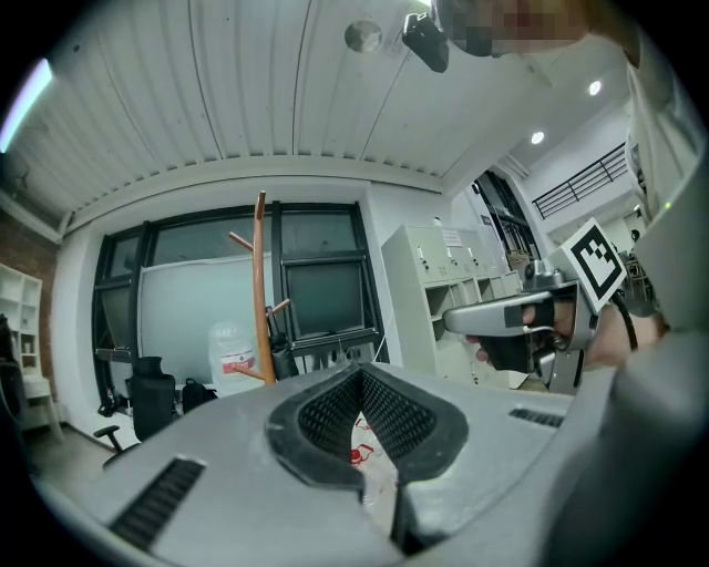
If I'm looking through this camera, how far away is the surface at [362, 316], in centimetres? 186.5
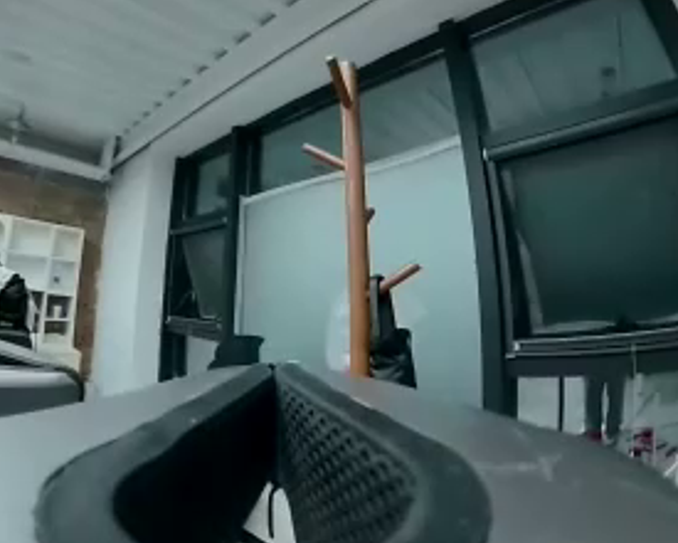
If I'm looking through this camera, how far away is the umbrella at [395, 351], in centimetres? 56.4
